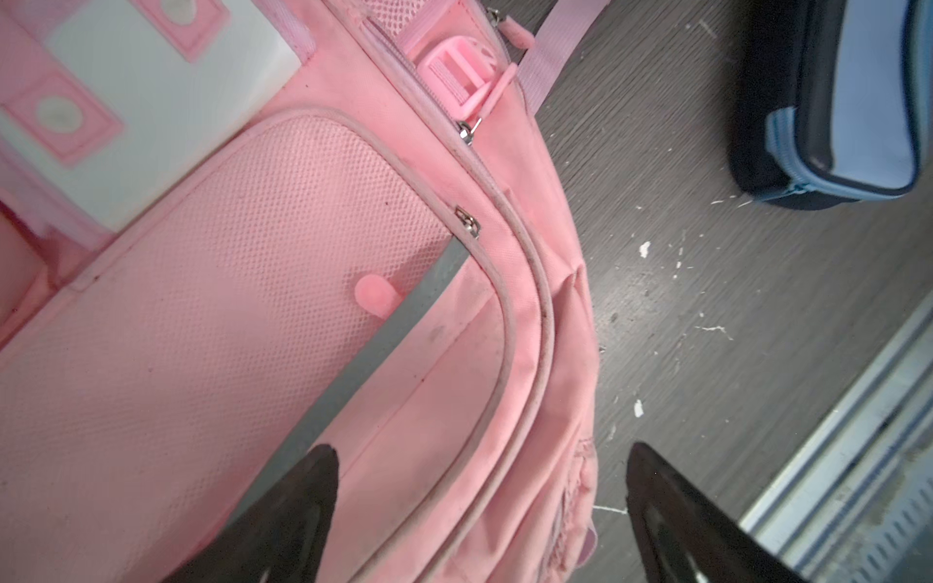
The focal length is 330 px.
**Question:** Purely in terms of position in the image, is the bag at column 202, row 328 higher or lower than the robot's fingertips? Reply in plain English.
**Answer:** In the image, the bag at column 202, row 328 appears higher than the robot's fingertips.

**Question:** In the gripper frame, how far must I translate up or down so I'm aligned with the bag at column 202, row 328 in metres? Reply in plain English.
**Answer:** Looks like 0.014 m up.

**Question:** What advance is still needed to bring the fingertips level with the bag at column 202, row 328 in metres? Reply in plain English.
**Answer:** Approx. 0.046 m.

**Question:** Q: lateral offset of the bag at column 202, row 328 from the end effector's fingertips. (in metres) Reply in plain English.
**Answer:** My estimate is 0.107 m to the left.

